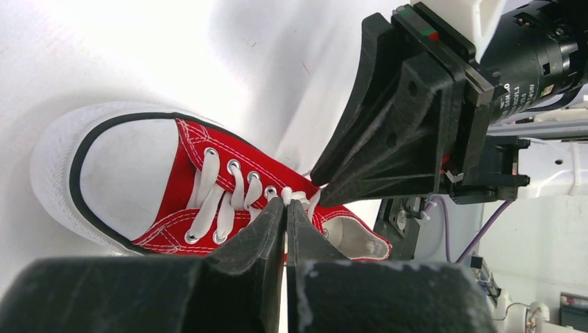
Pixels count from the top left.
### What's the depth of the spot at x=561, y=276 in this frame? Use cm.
I'd say 196.8 centimeters.

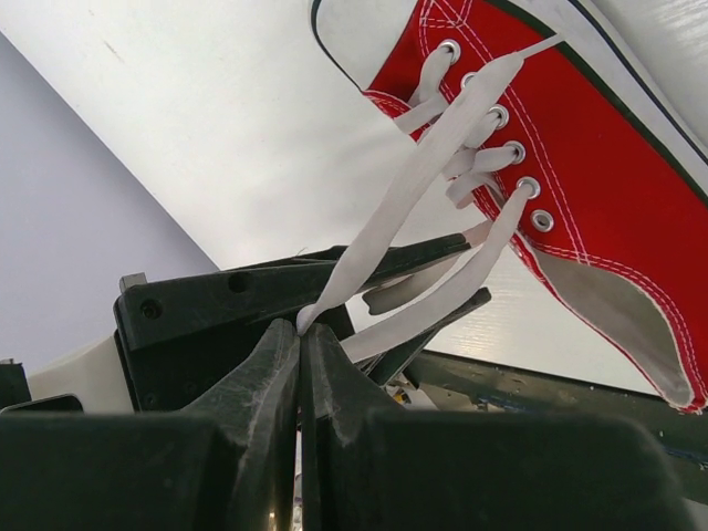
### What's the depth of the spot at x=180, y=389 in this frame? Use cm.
I'd say 17.3 centimeters.

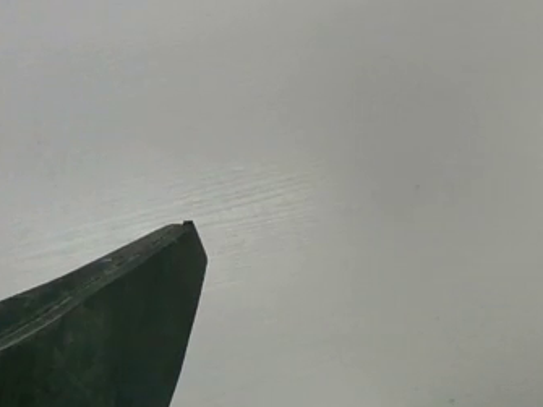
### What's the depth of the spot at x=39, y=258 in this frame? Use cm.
I'd say 50.8 centimeters.

